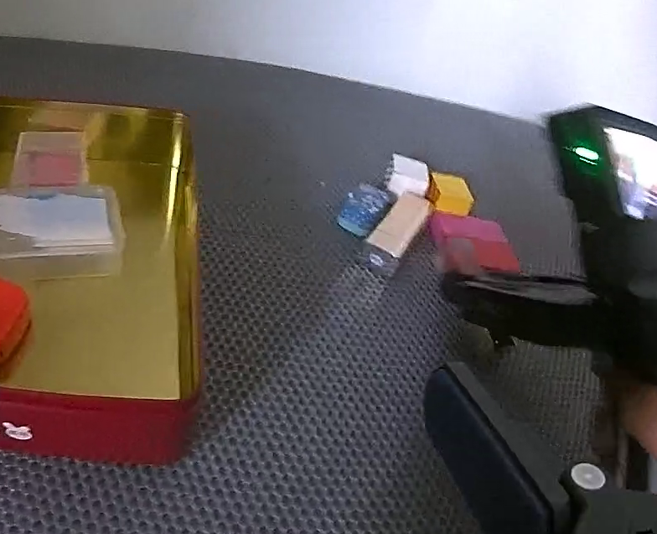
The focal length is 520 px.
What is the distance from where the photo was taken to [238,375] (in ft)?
0.904

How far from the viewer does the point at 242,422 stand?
25.6 centimetres

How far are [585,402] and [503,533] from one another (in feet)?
0.972

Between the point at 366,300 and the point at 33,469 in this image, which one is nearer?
the point at 33,469

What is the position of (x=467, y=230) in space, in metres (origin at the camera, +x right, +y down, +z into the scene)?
(0.110, -0.027, 0.398)

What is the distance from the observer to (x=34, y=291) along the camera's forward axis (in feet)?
0.861

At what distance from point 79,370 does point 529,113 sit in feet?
2.073

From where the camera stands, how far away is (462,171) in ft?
1.682

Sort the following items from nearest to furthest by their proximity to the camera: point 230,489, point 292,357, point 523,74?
point 230,489 < point 292,357 < point 523,74

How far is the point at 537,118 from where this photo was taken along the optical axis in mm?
658

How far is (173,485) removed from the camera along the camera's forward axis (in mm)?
220

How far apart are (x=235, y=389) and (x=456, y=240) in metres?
0.205

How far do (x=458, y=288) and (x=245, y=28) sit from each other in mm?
394

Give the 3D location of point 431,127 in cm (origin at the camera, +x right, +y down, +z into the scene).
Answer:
(12.2, -15.5, 57.1)

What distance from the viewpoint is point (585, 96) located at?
2.096ft

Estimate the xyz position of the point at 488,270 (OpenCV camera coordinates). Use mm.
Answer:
(115, 4, 359)

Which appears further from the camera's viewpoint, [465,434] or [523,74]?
[523,74]

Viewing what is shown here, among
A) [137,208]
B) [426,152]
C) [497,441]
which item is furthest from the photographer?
[426,152]

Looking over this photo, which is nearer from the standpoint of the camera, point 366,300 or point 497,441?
point 497,441

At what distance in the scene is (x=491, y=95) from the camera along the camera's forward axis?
628 mm

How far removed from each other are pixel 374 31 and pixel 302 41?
0.087 m

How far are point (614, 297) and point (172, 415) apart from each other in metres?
0.182

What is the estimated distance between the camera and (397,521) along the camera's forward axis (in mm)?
239
